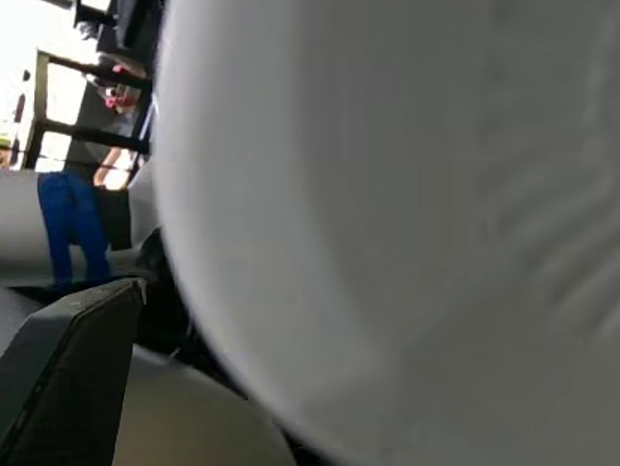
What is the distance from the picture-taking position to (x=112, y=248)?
1.063ft

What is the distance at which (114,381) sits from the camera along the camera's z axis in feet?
0.30

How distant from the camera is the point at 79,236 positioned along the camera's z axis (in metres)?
0.32

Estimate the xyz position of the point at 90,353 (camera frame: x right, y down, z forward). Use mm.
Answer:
(-31, 17, 80)

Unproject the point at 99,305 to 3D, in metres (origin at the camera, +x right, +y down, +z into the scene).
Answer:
(-0.033, 0.012, 0.091)

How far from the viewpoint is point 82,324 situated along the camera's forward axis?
0.269 feet

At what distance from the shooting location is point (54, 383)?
7.0 centimetres

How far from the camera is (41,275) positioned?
0.32 metres

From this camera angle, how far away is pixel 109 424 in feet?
0.29

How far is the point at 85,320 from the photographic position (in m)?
0.08

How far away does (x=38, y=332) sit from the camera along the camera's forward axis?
3.13 inches
